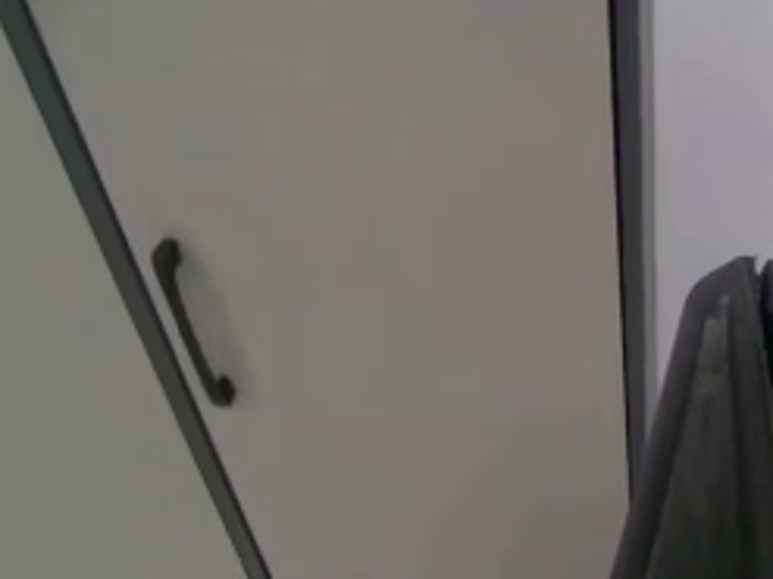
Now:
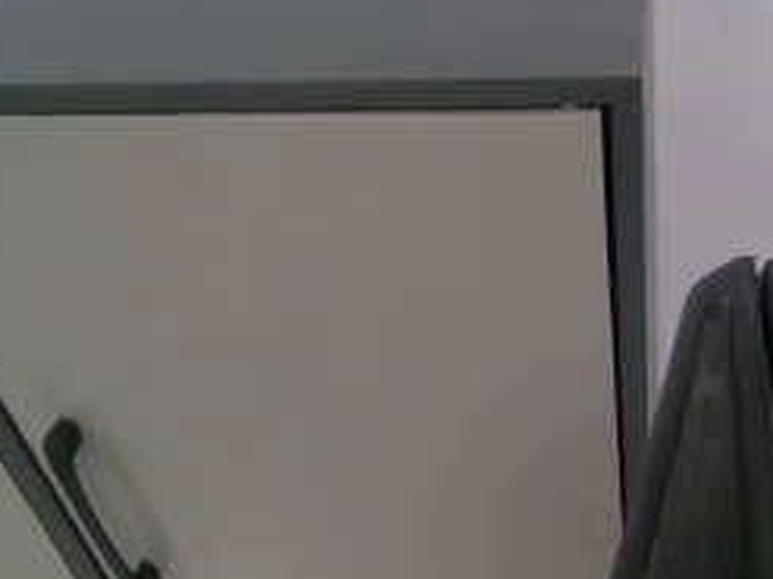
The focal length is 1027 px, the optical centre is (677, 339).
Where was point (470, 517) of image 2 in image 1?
[497, 339]
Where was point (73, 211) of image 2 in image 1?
[191, 51]
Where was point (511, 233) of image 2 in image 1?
[534, 71]
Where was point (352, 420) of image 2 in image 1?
[402, 244]
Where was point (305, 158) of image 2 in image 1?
[374, 4]
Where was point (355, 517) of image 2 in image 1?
[401, 339]
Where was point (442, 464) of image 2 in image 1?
[475, 286]
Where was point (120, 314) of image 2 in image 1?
[221, 143]
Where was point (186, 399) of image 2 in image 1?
[268, 222]
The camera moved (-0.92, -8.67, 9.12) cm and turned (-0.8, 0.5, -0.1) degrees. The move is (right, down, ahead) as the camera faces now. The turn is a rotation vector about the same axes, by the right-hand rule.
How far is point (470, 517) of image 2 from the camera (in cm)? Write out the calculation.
Same point in image 1: (497, 339)
Lens distortion: small
With the camera's turn undone = (497, 339) rotated by (0.8, -0.5, 0.1) degrees = (488, 324)
Shift in y = 324 − 517 = -193 px
Pixels from centre = 324 − 339 = -15 px
Depth = (focal length × move down − pixels from centre × move ahead) ÷ shift = (1027 × (-8.67) − (-15) × 9.12) ÷ (-193) = (-8904.09 − (-136.8)) ÷ (-193) = -8767.29 ÷ (-193) = 45.4 cm
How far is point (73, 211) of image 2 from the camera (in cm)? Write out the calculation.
Same point in image 1: (191, 51)
Lens distortion: small
With the camera's turn undone = (191, 51) rotated by (0.8, -0.5, 0.1) degrees = (179, 33)
Shift in y = 33 − 211 = -178 px
Pixels from centre = 33 − 339 = -306 px
Depth = (focal length × move down − pixels from centre × move ahead) ÷ shift = (1027 × (-8.67) − (-306) × 9.12) ÷ (-178) = (-8904.09 − (-2790.72)) ÷ (-178) = -6113.37 ÷ (-178) = 34.3 cm
